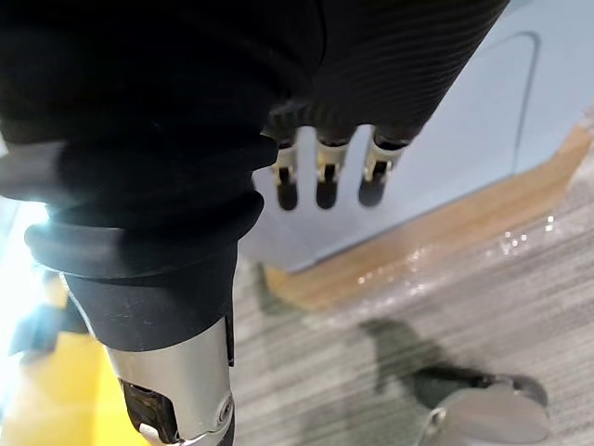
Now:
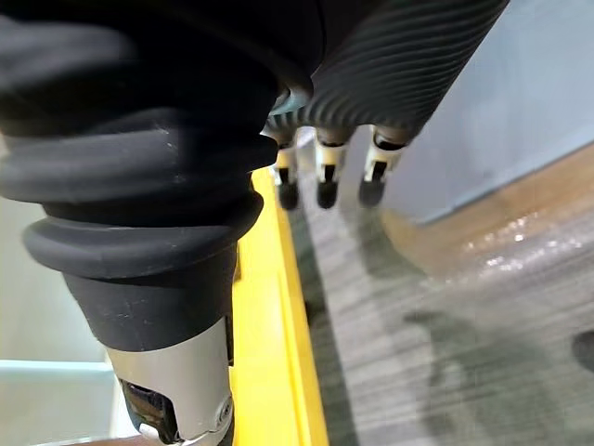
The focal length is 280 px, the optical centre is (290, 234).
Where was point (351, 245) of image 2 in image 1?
[248, 280]
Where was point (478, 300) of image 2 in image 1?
[346, 338]
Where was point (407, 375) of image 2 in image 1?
[283, 412]
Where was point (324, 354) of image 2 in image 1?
hidden
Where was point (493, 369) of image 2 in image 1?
[353, 404]
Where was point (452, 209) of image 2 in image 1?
[315, 261]
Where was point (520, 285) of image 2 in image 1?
[378, 326]
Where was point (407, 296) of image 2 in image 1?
[291, 333]
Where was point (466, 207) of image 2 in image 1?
[330, 258]
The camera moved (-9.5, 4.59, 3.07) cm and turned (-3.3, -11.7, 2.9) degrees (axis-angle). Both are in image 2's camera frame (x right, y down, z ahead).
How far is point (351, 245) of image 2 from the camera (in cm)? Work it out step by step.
Same point in image 1: (248, 280)
Lens distortion: small
Corrected for the turn = (248, 280) rotated by (3.3, 11.7, -2.9) degrees = (308, 264)
Shift in x = 308 - 351 = -43 px
Pixels from centre = 308 - 290 = 18 px
Depth = (focal length * move right - pixels from centre * move ahead) / shift = (280 * (-9.5) - 18 * 3.07) / (-43) = (-2660 - 55.26) / (-43) = -2715.26 / (-43) = 63.1 cm
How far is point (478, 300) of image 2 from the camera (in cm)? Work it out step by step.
Same point in image 1: (346, 338)
Lens distortion: small
Corrected for the turn = (346, 338) rotated by (3.3, 11.7, -2.9) degrees = (412, 322)
Shift in x = 412 - 478 = -66 px
Pixels from centre = 412 - 290 = 122 px
Depth = (focal length * move right - pixels from centre * move ahead) / shift = (280 * (-9.5) - 122 * 3.07) / (-66) = (-2660 - 374.54) / (-66) = -3034.54 / (-66) = 46.0 cm
